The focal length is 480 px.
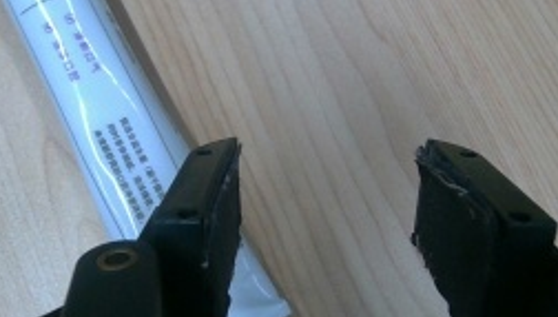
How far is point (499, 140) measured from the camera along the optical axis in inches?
7.50

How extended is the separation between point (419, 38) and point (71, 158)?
0.456ft

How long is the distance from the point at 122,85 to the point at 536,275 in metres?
0.124

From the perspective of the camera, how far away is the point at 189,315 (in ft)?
0.244

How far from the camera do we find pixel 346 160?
0.180 meters

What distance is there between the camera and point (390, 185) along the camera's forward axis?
0.596 feet

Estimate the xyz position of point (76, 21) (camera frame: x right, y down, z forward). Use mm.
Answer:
(-62, -42, 148)

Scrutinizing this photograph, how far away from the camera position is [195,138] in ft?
0.571

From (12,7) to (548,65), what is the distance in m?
0.201

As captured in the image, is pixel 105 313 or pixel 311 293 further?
pixel 311 293

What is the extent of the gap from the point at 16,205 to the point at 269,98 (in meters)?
0.094

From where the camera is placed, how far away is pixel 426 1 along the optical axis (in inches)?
7.69

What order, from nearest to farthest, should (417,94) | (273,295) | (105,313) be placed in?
(105,313)
(273,295)
(417,94)

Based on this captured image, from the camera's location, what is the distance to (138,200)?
0.485ft

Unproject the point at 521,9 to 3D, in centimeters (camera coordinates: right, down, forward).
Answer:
(10.2, -6.3, 20.1)

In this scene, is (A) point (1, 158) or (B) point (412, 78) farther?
(B) point (412, 78)

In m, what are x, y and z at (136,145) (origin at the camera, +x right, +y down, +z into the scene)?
(-0.044, -0.004, 0.149)

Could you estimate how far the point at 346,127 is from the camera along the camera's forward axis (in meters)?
0.182

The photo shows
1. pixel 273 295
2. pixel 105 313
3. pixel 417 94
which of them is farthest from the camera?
pixel 417 94

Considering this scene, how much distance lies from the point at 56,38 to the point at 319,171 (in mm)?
98

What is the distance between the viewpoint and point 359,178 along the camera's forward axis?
0.591ft

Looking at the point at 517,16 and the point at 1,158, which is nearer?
the point at 1,158

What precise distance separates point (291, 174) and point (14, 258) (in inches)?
3.84
